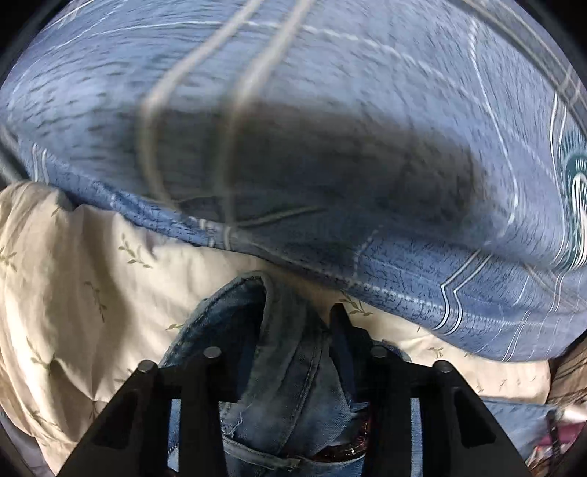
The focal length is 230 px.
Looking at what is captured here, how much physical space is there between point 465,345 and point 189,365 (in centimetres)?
23.6

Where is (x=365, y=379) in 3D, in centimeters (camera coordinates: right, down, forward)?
(2.5, 4.4, 6.5)

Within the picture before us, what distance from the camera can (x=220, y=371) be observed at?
2.62 inches

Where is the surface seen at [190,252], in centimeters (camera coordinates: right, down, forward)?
(-6.2, 0.1, 12.8)

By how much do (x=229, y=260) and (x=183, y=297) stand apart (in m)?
0.036

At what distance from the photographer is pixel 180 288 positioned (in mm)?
120

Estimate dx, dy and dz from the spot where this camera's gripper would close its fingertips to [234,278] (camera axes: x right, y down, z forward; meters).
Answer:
(-0.034, -0.019, -0.003)

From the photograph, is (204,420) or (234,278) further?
(234,278)

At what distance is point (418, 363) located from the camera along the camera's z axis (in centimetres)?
17.0

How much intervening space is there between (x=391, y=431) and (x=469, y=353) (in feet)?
0.751

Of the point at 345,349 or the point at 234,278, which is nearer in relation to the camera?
the point at 345,349

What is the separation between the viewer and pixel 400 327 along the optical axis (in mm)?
162

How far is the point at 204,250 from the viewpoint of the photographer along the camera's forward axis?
0.130 metres

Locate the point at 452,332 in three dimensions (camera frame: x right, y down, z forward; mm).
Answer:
(142, 71, 152)

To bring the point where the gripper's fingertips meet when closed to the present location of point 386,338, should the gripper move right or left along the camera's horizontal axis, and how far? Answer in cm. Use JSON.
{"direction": "right", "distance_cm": 7.6}

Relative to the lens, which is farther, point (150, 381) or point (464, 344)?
point (464, 344)

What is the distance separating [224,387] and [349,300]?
4.20 inches

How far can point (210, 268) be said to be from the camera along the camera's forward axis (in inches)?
5.06

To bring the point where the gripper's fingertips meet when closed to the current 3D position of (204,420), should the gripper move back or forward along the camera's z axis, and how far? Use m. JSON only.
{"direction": "back", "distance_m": 0.088}

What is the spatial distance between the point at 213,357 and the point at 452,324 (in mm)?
179

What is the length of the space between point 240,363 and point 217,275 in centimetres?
6.6

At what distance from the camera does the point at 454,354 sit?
0.179 meters

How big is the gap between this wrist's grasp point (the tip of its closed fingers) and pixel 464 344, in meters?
0.183

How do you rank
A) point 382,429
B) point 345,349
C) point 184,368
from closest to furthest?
point 382,429, point 184,368, point 345,349

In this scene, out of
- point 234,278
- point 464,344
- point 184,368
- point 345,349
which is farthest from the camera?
point 464,344

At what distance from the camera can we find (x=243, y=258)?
5.26 inches
